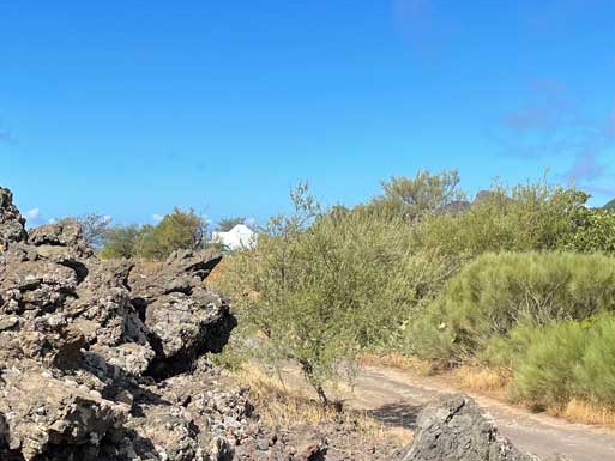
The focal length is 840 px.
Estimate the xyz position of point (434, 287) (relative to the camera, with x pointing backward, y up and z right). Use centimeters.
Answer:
(-2258, -157, 331)

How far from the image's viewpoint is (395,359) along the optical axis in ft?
74.8

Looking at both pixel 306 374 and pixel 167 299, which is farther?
pixel 306 374

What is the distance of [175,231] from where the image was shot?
143ft

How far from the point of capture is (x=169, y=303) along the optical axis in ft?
23.6

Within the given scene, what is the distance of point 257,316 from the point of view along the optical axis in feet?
44.3

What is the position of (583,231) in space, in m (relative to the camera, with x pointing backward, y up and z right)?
(-29.47, -0.14, 9.19)

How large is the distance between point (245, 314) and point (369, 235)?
2.58 meters

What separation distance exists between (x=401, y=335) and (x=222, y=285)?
3.26m

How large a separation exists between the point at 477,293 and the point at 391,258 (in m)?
7.79

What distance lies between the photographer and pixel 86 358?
16.6ft

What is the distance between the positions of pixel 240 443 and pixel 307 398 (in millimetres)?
5302

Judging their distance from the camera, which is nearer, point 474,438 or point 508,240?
point 474,438

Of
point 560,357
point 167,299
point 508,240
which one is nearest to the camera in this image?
point 167,299

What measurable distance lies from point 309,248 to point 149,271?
5559 millimetres

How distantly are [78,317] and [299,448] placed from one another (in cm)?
368

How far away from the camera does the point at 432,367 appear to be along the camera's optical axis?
852 inches

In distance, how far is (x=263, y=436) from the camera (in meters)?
7.84

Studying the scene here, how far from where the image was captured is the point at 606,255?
76.1ft

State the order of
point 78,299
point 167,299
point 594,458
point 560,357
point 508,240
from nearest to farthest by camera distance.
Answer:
point 78,299 < point 167,299 < point 594,458 < point 560,357 < point 508,240

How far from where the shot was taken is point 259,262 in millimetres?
14211

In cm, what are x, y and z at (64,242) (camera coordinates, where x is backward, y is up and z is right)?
(-656, -10, -195)

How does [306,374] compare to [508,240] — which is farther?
[508,240]
